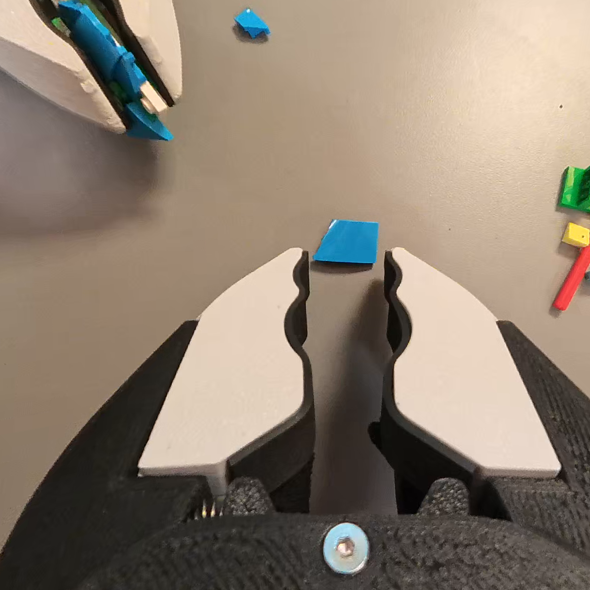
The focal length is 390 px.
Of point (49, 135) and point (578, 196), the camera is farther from point (49, 135).
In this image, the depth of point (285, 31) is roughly 16.8 centimeters.
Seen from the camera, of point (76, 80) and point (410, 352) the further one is point (76, 80).
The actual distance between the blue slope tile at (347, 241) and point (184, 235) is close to 6.7 centimeters.
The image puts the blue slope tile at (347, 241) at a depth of 15.1 centimeters.
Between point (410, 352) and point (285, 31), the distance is 15.6 centimeters.
